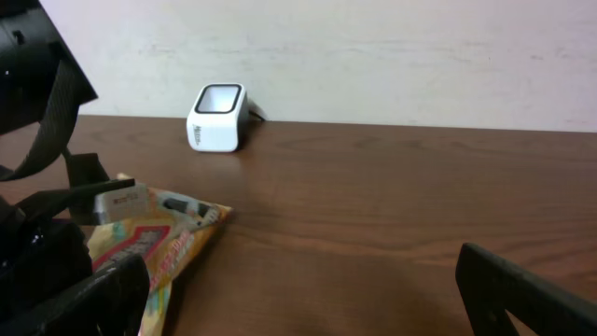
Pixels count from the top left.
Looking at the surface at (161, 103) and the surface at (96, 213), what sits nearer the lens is the surface at (96, 213).
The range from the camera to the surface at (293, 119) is 612 millimetres.
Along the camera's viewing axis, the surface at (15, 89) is 143 millimetres out.
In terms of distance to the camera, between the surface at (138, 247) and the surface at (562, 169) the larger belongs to the surface at (562, 169).
